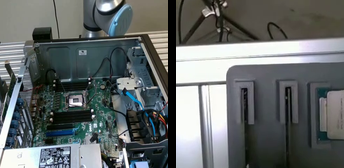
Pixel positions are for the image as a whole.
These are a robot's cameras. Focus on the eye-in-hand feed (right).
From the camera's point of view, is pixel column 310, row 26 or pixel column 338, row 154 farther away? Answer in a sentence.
Pixel column 310, row 26 sits farther back.

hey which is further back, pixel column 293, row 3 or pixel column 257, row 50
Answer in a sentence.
The farther one is pixel column 293, row 3.

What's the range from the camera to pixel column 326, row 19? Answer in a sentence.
The depth is 110 cm.

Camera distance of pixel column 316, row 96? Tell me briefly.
Somewhere near 23 cm.

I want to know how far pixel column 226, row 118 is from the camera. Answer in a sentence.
It's 24 cm away.

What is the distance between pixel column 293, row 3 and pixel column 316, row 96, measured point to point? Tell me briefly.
Looks like 94 cm.

